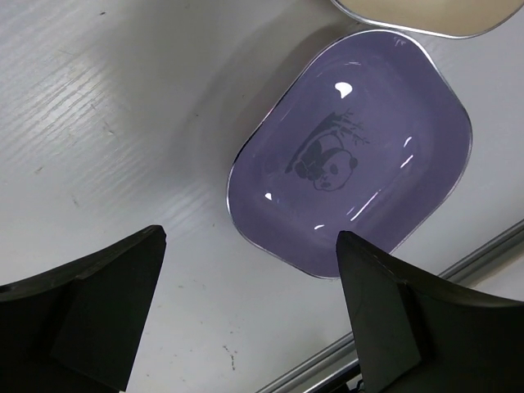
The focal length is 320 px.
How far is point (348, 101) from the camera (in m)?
0.20
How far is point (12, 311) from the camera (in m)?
0.06
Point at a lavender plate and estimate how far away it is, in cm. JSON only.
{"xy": [361, 151], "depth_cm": 22.7}
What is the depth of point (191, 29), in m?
0.17
